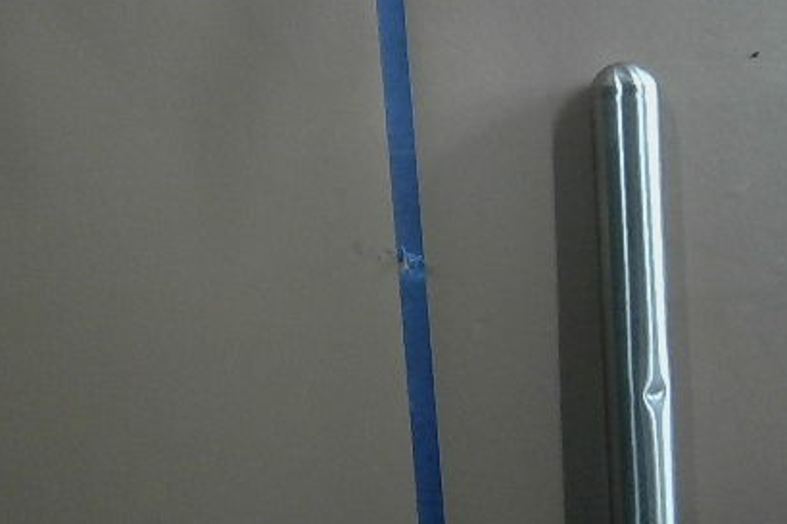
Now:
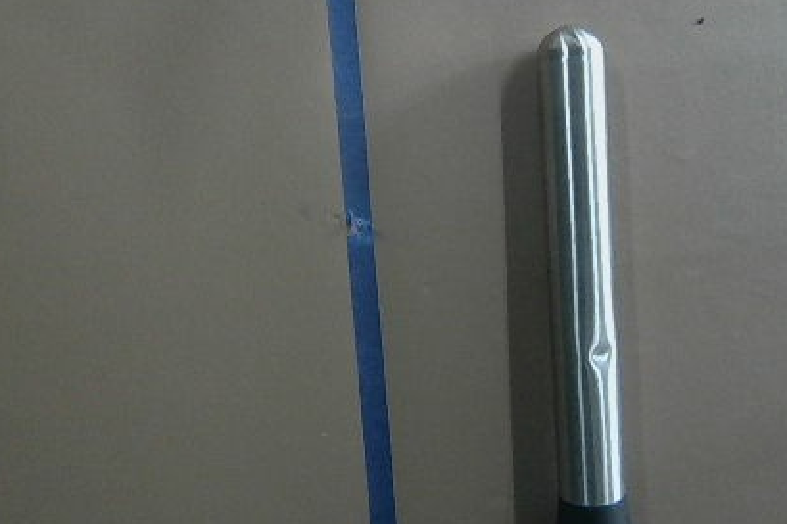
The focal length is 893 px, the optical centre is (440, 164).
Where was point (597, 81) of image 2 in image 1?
[651, 117]
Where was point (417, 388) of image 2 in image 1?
[468, 424]
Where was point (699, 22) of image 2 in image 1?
[754, 55]
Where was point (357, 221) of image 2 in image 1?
[409, 257]
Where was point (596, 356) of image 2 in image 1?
[649, 395]
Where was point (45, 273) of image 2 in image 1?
[102, 309]
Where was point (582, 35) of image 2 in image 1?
[636, 72]
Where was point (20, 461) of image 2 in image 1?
[78, 494]
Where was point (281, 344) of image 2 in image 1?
[333, 380]
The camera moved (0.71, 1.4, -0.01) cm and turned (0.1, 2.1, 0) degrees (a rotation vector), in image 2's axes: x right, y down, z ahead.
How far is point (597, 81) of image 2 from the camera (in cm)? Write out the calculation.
Match in image 1: (651, 117)
Lens distortion: small
Without the rotation = (651, 117) rotated by (-0.1, -2.1, 0) degrees = (617, 119)
Disparity in y = 119 − 81 = 38 px
Pixels from centre = 119 − 164 = -45 px
Depth = (focal length × move down − pixels from centre × move ahead) / disparity = (893 × 1.4 − (-45) × (-0.01)) / 38 = (1250.2 − 0.45) / 38 = 1249.75 / 38 = 32.9 cm
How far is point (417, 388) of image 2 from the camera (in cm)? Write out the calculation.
Match in image 1: (468, 424)
Lens distortion: small
Without the rotation = (468, 424) rotated by (-0.1, -2.1, 0) degrees = (435, 426)
Disparity in y = 426 − 388 = 38 px
Pixels from centre = 426 − 164 = 262 px
Depth = (focal length × move down − pixels from centre × move ahead) / disparity = (893 × 1.4 − 262 × (-0.01)) / 38 = (1250.2 − (-2.62)) / 38 = 1252.82 / 38 = 33.0 cm
